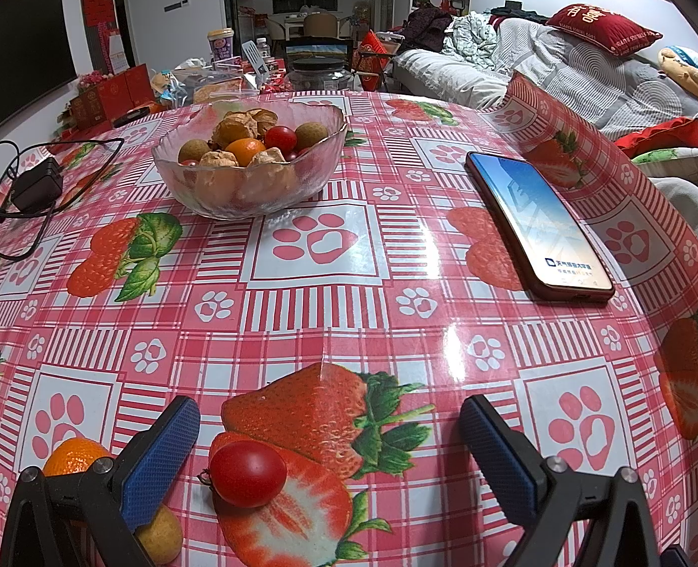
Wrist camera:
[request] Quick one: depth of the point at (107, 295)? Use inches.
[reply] 6.2
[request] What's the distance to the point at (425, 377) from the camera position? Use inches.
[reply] 5.5
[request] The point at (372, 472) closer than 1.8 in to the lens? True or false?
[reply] False
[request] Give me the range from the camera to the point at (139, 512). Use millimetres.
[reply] 53
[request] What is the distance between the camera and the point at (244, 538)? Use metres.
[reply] 0.084
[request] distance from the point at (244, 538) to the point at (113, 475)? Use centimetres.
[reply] 6.1
